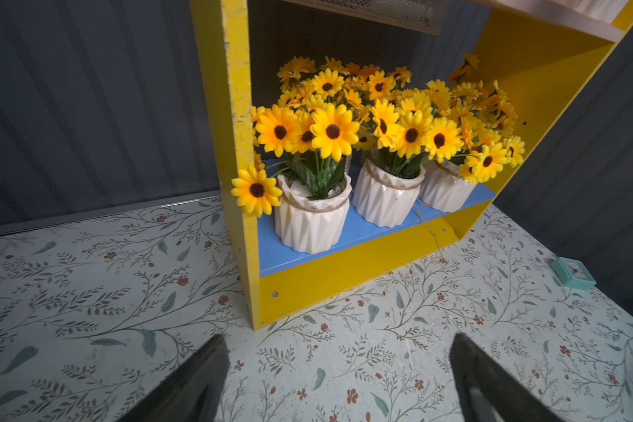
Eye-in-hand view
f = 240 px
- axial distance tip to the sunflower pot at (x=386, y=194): 23.1 cm.
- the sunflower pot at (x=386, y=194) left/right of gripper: Right.
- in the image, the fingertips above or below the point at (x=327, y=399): Above.
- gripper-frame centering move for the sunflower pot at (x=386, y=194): Right 6.4 cm, down 3.7 cm.
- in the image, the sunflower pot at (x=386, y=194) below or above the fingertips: Above.
